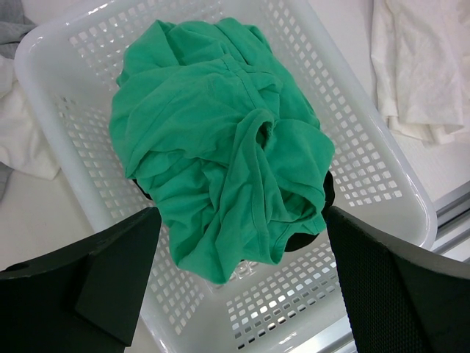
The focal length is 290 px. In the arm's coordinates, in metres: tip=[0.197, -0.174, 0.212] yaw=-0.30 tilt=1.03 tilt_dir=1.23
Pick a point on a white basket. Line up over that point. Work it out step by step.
White basket: pixel (272, 308)
Where the gripper would land: (235, 216)
Offset right in the image ≈ 0.038 m
Offset up in the image ≈ -0.085 m
Image right, in the arm's axes = (cos(yaw), sin(yaw)) = (cos(-0.30), sin(-0.30)) = (0.955, -0.296)
Image up, in the arm's axes = (-sin(yaw), cos(yaw)) = (0.296, 0.955)
Move = offset right × image right + offset up × image up = 0.038 × (0.955, -0.296) + (-0.085) × (0.296, 0.955) = (0.011, -0.092) m
New position = tip + move = (0.197, -0.174) + (0.011, -0.092) = (0.208, -0.266) m
Distance to move = √(0.011² + (-0.092)²) = 0.093 m
Lined up already (within 0.02 m)? 0.093 ≥ 0.02, so no
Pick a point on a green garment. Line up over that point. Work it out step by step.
Green garment: pixel (214, 128)
Where the gripper would land: (235, 216)
Offset right in the image ≈ -0.016 m
Offset up in the image ≈ 0.066 m
Image right, in the arm's axes = (cos(yaw), sin(yaw)) = (cos(-0.30), sin(-0.30)) = (0.955, -0.296)
Image up, in the arm's axes = (-sin(yaw), cos(yaw)) = (0.296, 0.955)
Move = offset right × image right + offset up × image up = -0.016 × (0.955, -0.296) + 0.066 × (0.296, 0.955) = (0.004, 0.068) m
New position = tip + move = (0.197, -0.174) + (0.004, 0.068) = (0.201, -0.106) m
Distance to move = √(0.004² + 0.068²) = 0.068 m
Lined up already (within 0.02 m)? 0.068 ≥ 0.02, so no
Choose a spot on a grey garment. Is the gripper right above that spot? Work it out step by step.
Grey garment: pixel (15, 25)
Where the gripper would land: (235, 216)
Offset right in the image ≈ -0.243 m
Offset up in the image ≈ 0.212 m
Image right, in the arm's axes = (cos(yaw), sin(yaw)) = (cos(-0.30), sin(-0.30)) = (0.955, -0.296)
Image up, in the arm's axes = (-sin(yaw), cos(yaw)) = (0.296, 0.955)
Move = offset right × image right + offset up × image up = -0.243 × (0.955, -0.296) + 0.212 × (0.296, 0.955) = (-0.169, 0.274) m
New position = tip + move = (0.197, -0.174) + (-0.169, 0.274) = (0.028, 0.100) m
Distance to move = √((-0.169)² + 0.274²) = 0.322 m
Lined up (within 0.02 m)? 0.322 ≥ 0.02, so no
